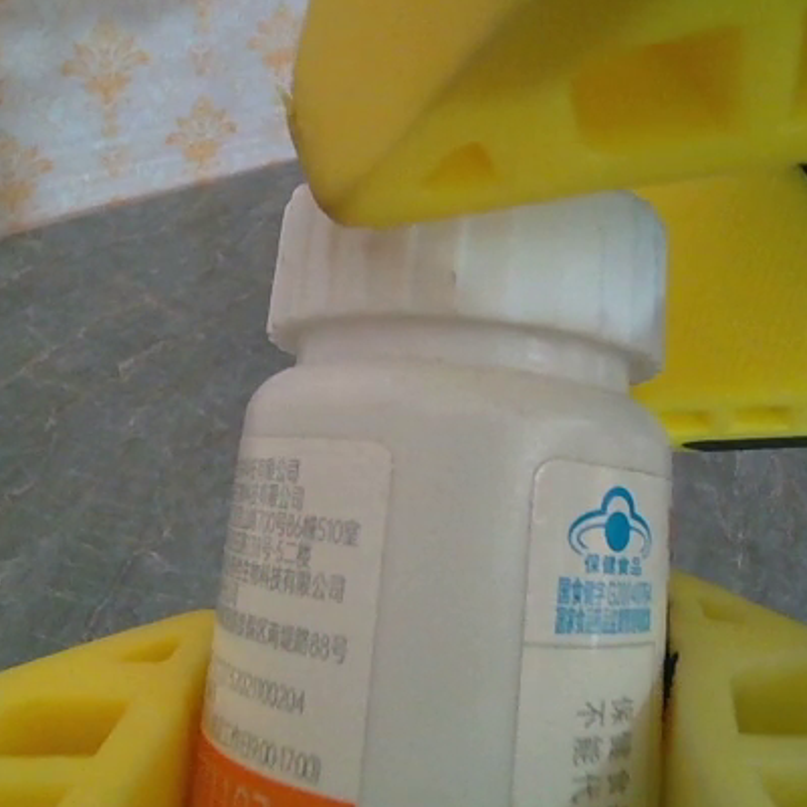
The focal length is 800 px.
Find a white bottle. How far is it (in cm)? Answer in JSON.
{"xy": [438, 646], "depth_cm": 6.4}
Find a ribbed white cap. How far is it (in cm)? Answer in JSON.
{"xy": [573, 265], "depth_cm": 7.3}
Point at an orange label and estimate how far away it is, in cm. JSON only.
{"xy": [228, 789], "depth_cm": 6.8}
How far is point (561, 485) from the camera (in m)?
0.067
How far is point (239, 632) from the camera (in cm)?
7.2
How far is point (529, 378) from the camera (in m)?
0.071
